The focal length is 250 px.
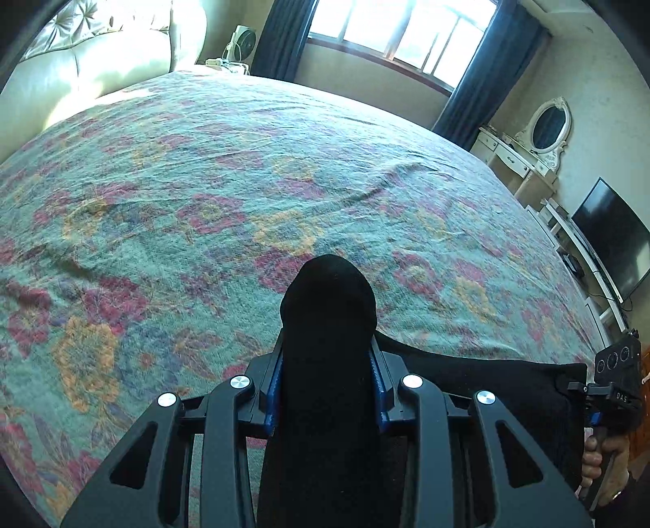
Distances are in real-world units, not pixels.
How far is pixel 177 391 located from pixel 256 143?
41.3 centimetres

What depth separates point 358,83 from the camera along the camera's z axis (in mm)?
2226

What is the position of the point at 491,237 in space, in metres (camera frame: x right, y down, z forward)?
(0.378, -0.079, 0.474)

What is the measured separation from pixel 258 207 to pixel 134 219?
150mm

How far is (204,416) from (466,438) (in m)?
0.08

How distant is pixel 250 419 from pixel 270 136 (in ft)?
1.64

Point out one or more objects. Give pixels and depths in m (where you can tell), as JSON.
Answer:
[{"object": "window", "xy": [398, 32]}, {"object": "floral bedspread", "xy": [202, 195], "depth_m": 0.268}, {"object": "black pants", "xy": [329, 308], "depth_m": 0.097}, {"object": "TV", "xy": [613, 240]}, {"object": "oval mirror", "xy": [548, 121]}]

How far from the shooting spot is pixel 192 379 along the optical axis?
0.14m

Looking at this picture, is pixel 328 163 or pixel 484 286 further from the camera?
pixel 328 163

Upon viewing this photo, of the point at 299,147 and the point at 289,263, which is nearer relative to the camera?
the point at 289,263

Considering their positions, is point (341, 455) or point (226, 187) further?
point (226, 187)

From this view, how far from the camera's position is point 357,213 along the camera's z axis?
1.120 feet

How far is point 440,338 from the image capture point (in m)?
0.24

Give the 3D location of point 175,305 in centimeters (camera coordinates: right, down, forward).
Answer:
(-12.0, 2.7, 17.5)

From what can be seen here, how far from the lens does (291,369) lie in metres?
0.09

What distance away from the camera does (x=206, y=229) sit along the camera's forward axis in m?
0.24

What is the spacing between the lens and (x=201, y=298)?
18.7 centimetres

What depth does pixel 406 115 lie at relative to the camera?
2465 mm
